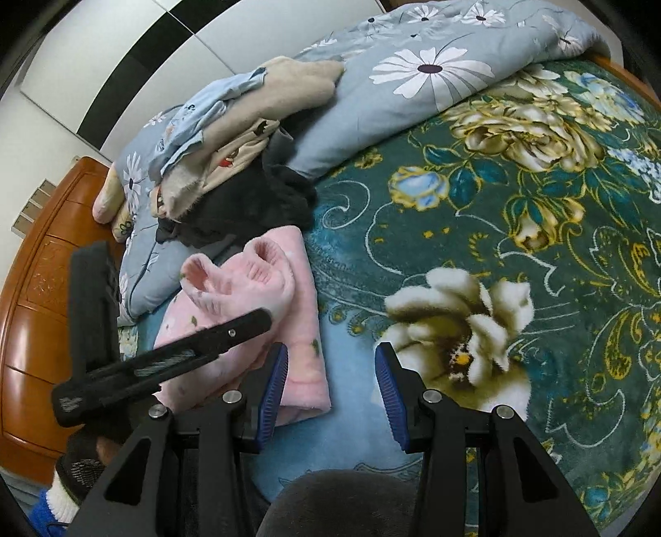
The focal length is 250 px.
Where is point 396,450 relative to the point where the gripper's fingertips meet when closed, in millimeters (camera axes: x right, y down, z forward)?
(56, 106, 47)

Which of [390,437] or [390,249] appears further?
[390,249]

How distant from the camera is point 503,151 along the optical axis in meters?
0.22

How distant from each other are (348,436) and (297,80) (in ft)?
1.74

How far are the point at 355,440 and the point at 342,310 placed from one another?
131 millimetres

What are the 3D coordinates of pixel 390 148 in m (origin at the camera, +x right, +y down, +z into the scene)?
(0.086, -0.189, 0.315)

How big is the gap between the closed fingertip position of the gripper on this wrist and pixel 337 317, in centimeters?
12.9

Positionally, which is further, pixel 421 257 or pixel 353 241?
pixel 353 241

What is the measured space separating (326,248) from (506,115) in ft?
1.07

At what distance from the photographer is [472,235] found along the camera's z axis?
212 mm

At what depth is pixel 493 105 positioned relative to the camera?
0.25 meters

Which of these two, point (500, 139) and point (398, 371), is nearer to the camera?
point (398, 371)

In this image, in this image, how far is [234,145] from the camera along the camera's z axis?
30.1 centimetres

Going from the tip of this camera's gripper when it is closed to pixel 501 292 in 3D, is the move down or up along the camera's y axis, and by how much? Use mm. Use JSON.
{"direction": "up", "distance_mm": 28}

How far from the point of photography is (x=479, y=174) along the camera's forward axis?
0.23 m

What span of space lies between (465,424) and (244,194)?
34.3 cm

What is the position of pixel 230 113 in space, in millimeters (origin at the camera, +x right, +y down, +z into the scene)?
(-147, -252, 295)

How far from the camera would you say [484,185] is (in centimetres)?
22.0

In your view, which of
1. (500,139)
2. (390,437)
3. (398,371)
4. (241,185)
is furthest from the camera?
(241,185)

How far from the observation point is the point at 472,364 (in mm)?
173

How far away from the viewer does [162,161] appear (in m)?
0.28

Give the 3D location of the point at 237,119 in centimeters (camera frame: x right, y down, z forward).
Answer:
(-13.1, -23.5, 29.1)

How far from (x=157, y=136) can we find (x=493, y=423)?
1122 millimetres

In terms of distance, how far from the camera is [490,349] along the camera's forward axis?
16.9cm

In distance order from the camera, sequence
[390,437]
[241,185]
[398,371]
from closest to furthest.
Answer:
[398,371] → [390,437] → [241,185]

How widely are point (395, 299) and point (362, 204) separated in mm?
133

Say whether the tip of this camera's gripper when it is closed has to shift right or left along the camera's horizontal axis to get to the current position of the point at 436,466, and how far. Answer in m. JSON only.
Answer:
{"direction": "right", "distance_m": 0.026}
